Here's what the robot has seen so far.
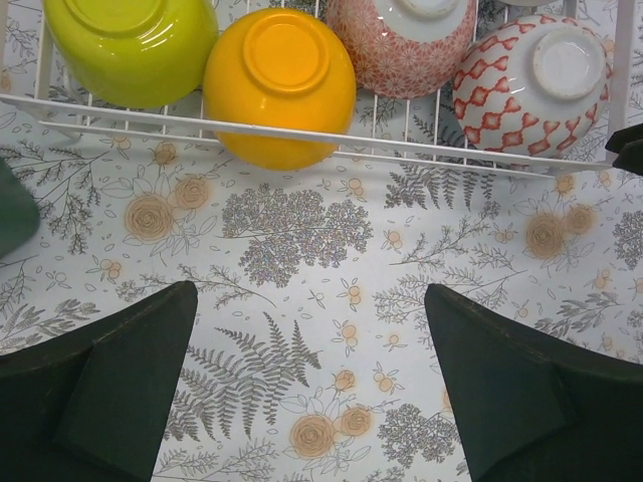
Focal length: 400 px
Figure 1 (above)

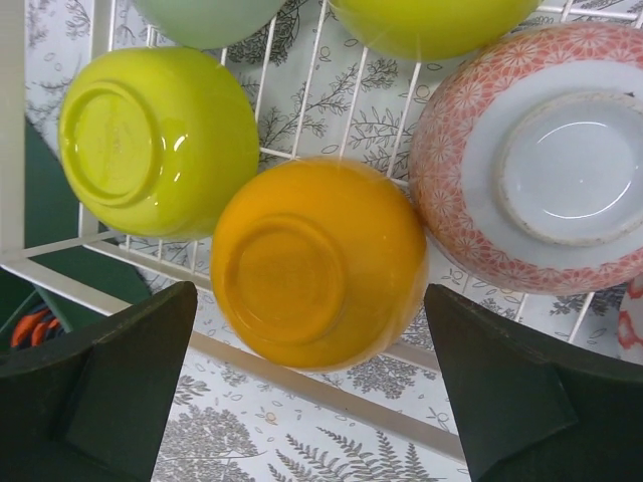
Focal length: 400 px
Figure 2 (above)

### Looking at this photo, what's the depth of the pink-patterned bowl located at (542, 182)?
130 millimeters

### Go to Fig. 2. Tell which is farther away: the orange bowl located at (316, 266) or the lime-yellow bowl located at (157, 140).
the lime-yellow bowl

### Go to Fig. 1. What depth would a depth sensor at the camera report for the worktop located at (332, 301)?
351 millimeters

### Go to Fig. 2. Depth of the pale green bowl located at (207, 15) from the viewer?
187 millimeters

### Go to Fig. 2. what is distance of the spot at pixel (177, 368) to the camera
132 millimeters

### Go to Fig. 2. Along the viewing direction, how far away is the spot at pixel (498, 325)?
100 millimeters

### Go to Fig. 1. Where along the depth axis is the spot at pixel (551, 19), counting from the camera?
275 millimeters

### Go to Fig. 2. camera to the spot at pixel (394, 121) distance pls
234 millimeters

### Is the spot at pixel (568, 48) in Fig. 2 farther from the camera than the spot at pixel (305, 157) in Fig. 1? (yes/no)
no

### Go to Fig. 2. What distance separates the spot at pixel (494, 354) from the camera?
94 millimeters

